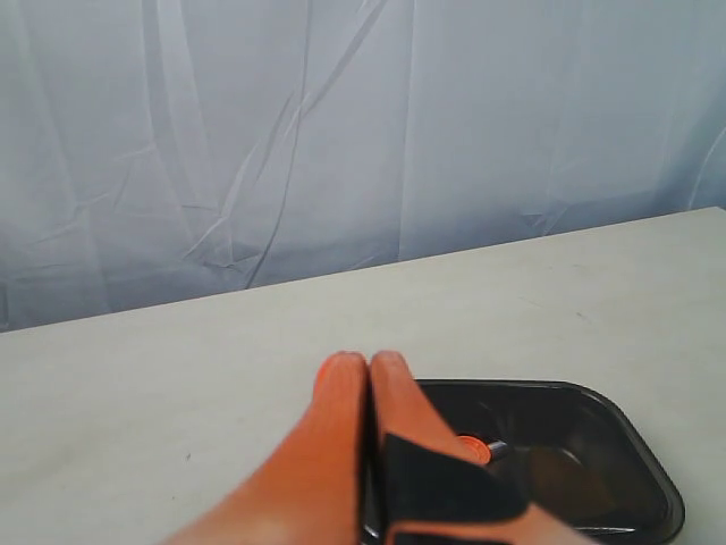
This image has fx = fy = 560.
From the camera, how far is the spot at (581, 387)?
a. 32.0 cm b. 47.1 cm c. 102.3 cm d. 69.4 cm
b
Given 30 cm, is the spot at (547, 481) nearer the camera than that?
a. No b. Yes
a
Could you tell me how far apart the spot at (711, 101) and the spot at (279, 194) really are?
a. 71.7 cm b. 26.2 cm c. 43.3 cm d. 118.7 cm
a
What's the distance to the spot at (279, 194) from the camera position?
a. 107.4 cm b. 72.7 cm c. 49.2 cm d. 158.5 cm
b
